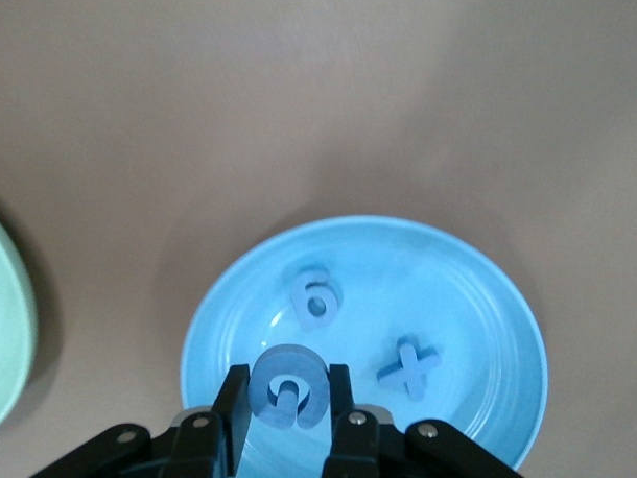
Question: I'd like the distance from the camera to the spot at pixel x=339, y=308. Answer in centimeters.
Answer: ~23.6 cm.

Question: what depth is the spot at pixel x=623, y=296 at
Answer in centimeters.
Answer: ~23.0 cm.

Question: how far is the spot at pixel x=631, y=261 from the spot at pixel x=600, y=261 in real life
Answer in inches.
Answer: ~0.6 in.

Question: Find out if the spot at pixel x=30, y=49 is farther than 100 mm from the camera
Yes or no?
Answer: Yes.

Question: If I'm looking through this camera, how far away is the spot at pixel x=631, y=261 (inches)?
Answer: ~8.9 in.

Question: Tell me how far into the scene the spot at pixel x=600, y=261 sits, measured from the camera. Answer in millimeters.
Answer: ~226 mm.

